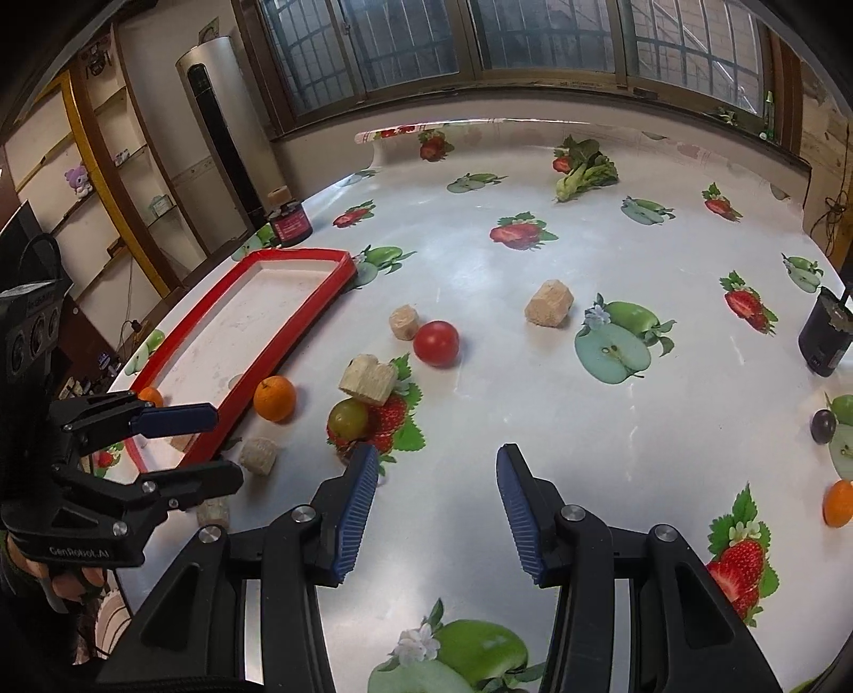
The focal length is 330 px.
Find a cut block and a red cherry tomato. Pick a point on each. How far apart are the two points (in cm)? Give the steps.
Cut block: at (549, 306), depth ≈ 22.5 cm
Red cherry tomato: at (436, 340), depth ≈ 22.2 cm
Gap in the image plane ≈ 8.5 cm
Depth gap = 22.5 - 22.2 = 0.3 cm
Total distance = √(gap in the image plane² + depth gap²) = √(8.5² + 0.3²) = 8.5 cm
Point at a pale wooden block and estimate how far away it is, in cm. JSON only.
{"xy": [259, 453], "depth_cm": 19.6}
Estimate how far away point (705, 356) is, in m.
0.194
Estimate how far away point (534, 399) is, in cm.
20.7
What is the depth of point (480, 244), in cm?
33.3
